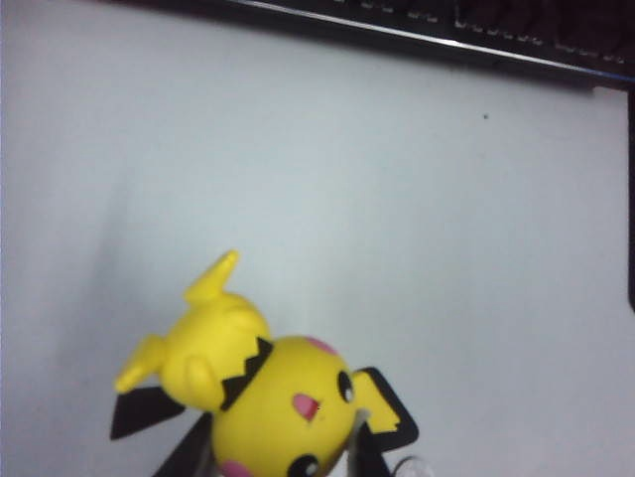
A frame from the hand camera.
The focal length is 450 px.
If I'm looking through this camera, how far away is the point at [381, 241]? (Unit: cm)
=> Roughly 20.3 cm from the viewpoint.
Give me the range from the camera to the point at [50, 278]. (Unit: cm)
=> I'd estimate 15.0 cm.
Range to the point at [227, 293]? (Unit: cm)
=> About 9.7 cm.
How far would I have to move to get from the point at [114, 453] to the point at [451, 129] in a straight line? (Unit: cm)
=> 20.5 cm
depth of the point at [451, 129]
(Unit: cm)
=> Somewhere near 23.6 cm.
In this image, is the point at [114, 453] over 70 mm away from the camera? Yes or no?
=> yes
